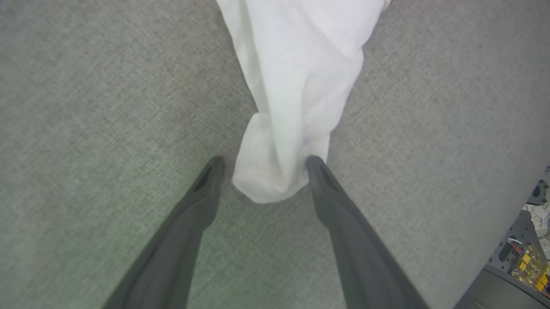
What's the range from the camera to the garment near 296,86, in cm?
8.5 centimetres
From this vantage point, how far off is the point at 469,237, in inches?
5.2 inches
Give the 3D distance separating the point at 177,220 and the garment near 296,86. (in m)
0.066 metres
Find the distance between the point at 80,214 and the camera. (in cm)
9.1 centimetres
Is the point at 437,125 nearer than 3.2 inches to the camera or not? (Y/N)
N
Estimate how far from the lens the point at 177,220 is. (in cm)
6.8 centimetres
